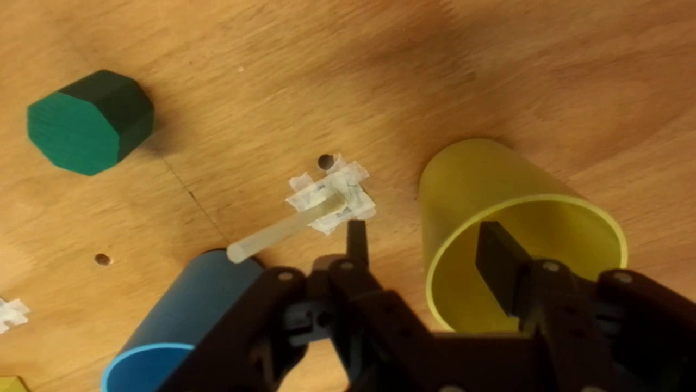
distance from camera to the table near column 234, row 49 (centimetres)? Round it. 19 cm
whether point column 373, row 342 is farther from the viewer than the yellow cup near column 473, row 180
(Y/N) N
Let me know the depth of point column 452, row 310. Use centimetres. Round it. 18 cm
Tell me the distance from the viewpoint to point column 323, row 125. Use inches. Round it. 8 in
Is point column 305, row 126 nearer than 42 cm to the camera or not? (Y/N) Y
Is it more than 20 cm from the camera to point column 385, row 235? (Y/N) Y
